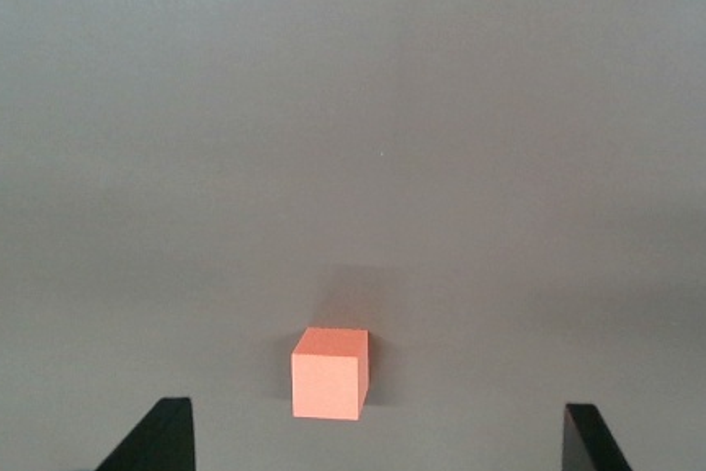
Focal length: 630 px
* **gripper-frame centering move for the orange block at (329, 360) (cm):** 7.2 left; 14.5 down
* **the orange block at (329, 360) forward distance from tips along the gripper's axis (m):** 0.392
